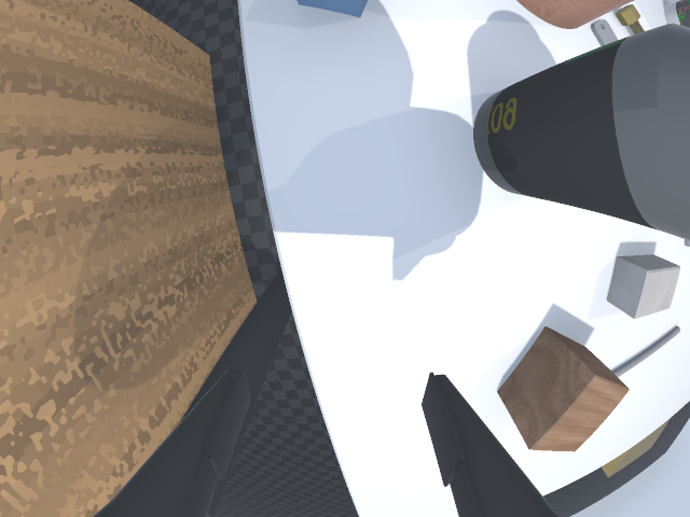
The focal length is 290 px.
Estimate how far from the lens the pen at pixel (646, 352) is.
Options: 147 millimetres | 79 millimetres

147 millimetres

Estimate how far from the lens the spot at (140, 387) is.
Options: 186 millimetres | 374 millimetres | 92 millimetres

374 millimetres

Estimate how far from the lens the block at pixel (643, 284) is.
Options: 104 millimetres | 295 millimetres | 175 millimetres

104 millimetres

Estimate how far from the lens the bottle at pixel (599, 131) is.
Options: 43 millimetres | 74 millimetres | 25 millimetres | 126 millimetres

43 millimetres

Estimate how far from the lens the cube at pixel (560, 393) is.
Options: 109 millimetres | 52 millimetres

109 millimetres

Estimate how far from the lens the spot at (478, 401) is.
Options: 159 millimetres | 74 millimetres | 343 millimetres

159 millimetres

